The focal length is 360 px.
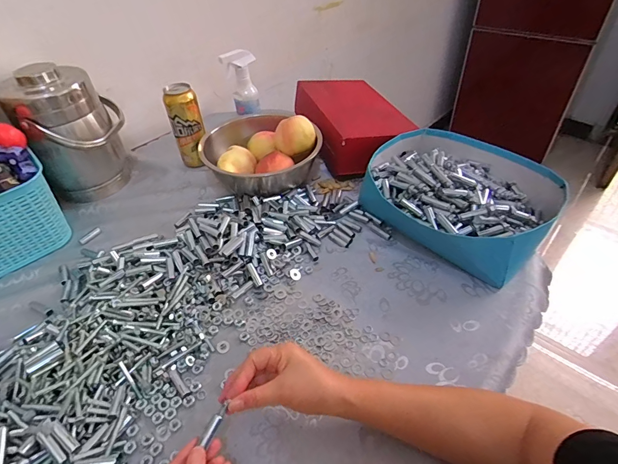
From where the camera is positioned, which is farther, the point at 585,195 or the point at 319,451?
the point at 585,195

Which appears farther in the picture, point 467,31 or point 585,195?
point 585,195

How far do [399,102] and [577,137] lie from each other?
1.162 m

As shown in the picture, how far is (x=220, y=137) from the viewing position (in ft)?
2.344

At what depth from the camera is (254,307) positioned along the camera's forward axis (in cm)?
53.7

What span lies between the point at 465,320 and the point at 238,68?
69.8 centimetres

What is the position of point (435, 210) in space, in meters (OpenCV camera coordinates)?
(0.193, -0.032, 0.555)

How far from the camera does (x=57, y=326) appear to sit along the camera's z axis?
487mm

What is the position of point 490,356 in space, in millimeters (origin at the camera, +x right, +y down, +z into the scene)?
(233, 160, 468)

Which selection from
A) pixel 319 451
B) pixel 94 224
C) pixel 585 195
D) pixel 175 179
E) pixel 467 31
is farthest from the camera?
pixel 585 195

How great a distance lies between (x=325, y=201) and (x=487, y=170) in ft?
0.995

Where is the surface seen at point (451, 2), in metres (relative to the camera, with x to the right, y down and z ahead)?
(0.694, -1.118, 1.772)

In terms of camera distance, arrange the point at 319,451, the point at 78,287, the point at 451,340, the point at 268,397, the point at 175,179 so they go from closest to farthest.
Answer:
1. the point at 268,397
2. the point at 319,451
3. the point at 451,340
4. the point at 78,287
5. the point at 175,179

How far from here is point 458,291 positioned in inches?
21.52

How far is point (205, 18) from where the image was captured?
93.3 centimetres

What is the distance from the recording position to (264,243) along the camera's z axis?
1.935 feet

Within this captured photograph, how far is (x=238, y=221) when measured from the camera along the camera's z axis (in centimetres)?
60.7

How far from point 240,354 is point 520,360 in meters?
0.369

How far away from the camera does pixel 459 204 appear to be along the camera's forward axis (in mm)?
553

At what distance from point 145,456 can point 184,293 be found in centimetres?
20.5

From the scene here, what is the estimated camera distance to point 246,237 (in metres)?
0.590

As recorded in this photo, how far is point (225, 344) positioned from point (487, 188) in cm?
46.6

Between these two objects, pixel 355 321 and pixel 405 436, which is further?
pixel 355 321
